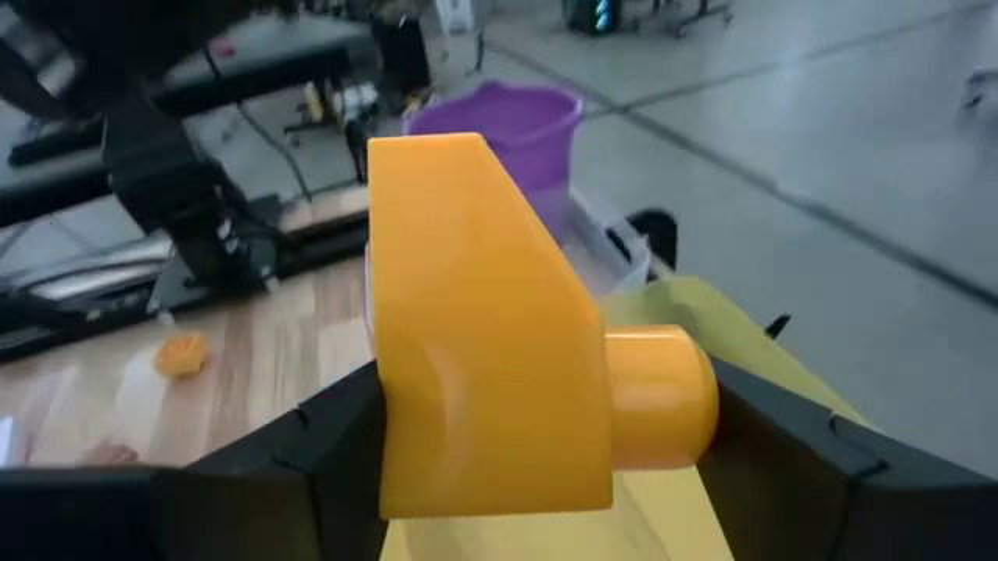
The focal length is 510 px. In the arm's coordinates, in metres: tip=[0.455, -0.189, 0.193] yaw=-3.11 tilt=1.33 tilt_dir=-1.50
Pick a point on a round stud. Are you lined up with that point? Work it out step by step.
Round stud: pixel (663, 396)
Spot straight below the gripper: (549, 368)
Offset right in the picture ≈ 0.019 m
Offset up in the picture ≈ -0.021 m
Picture right, in the arm's axes = (cos(yaw), sin(yaw)) = (cos(-3.11), sin(-3.11)) = (-1.000, -0.032)
Picture up, in the arm's axes = (-sin(yaw), cos(yaw)) = (0.032, -1.000)
Move = offset right * picture right + offset up * picture up = 0.019 * (-1.000, -0.032) + (-0.021) * (0.032, -1.000) = (-0.020, 0.020) m
New position = tip + move = (0.455, -0.189) + (-0.020, 0.020) = (0.435, -0.169) m
Distance to move = sqrt((-0.020)^2 + 0.020^2) = 0.028 m
Lined up (within 0.02 m)? 0.028 >= 0.02, so no
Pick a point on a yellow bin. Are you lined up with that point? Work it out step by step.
Yellow bin: pixel (652, 518)
Spot straight below the gripper: (549, 368)
Offset right in the picture ≈ 0.046 m
Offset up in the picture ≈ 0.079 m (measured in the arm's xy plane; from this camera angle, the point appears below the landing spot)
Picture right, in the arm's axes = (cos(yaw), sin(yaw)) = (cos(-3.11), sin(-3.11)) = (-1.000, -0.032)
Picture up, in the arm's axes = (-sin(yaw), cos(yaw)) = (0.032, -1.000)
Move = offset right * picture right + offset up * picture up = 0.046 * (-1.000, -0.032) + 0.079 * (0.032, -1.000) = (-0.043, -0.080) m
New position = tip + move = (0.455, -0.189) + (-0.043, -0.080) = (0.412, -0.269) m
Distance to move = sqrt((-0.043)^2 + (-0.080)^2) = 0.091 m
Lined up (within 0.02 m)? 0.091 >= 0.02, so no
